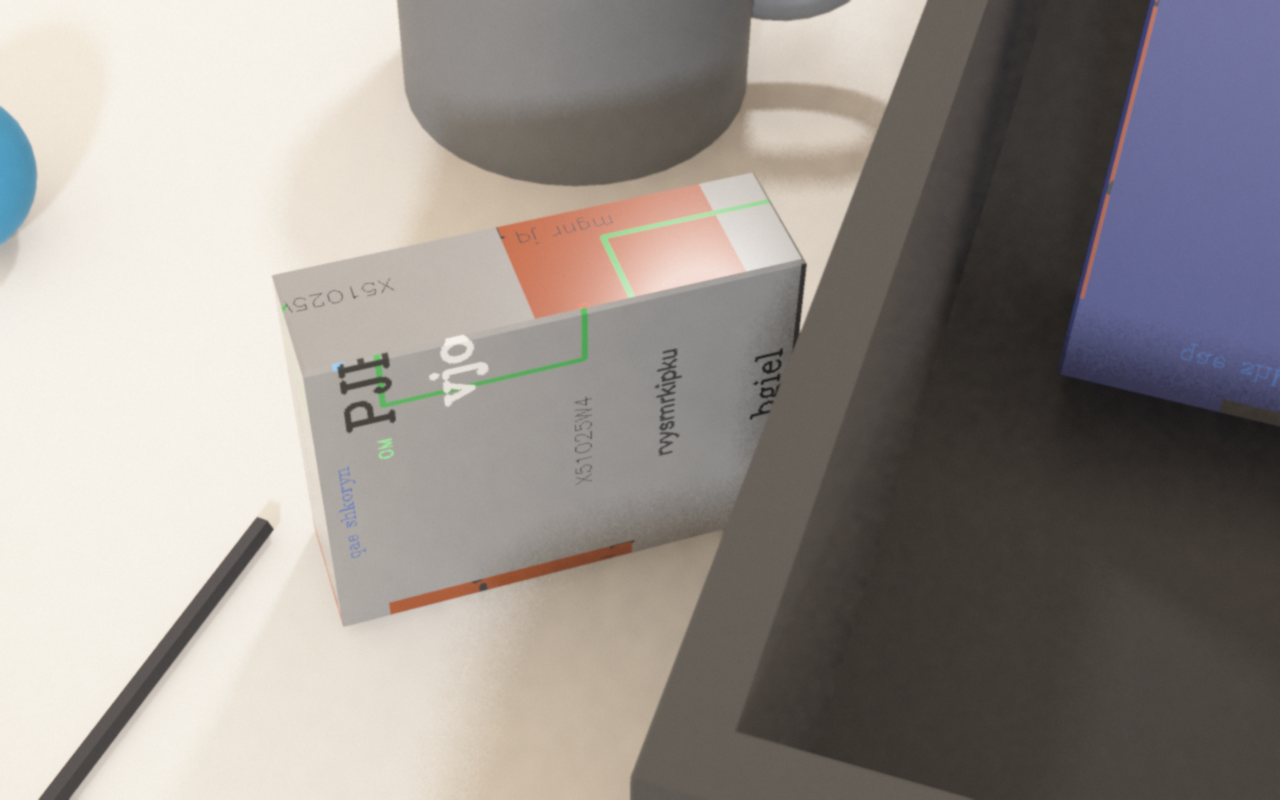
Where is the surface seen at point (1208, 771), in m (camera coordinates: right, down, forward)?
(0.106, 0.069, 0.360)

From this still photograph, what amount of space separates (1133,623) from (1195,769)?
0.03 m

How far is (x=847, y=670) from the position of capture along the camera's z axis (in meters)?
0.37

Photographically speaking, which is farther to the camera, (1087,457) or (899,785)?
(1087,457)

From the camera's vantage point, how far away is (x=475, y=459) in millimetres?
358

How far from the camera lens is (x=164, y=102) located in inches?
19.38

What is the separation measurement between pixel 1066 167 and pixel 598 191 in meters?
0.12

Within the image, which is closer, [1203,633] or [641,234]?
[641,234]

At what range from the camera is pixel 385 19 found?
0.52m

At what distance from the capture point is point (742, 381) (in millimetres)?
368

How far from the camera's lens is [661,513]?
15.31 inches

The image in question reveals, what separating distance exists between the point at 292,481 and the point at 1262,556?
201 mm

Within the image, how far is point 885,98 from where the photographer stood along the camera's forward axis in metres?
0.50

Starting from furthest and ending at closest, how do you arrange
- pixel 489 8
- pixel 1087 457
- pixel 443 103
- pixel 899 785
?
1. pixel 443 103
2. pixel 489 8
3. pixel 1087 457
4. pixel 899 785

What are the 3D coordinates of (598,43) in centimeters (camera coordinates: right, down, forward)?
(-0.9, -8.1, 44.2)

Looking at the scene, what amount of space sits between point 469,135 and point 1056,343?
0.490ft

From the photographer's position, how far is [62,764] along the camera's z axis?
1.181 ft
